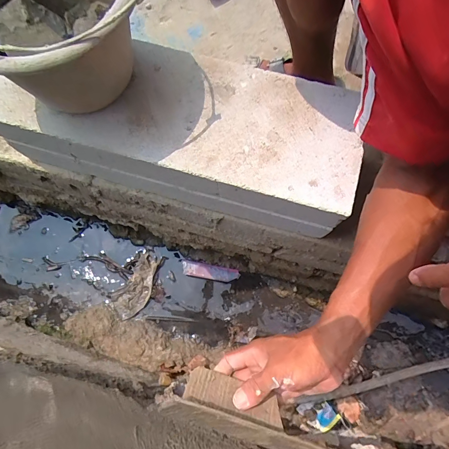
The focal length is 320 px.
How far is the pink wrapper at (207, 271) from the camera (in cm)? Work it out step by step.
Endpoints: (182, 267), (239, 277)
True size ≈ 17.3 cm
Apparent size = sqrt((239 - 182)^2 + (277 - 267)^2) = 58 px
Depth = focal length * true size / apparent size = 320 * 17.3 / 58 = 95.4 cm
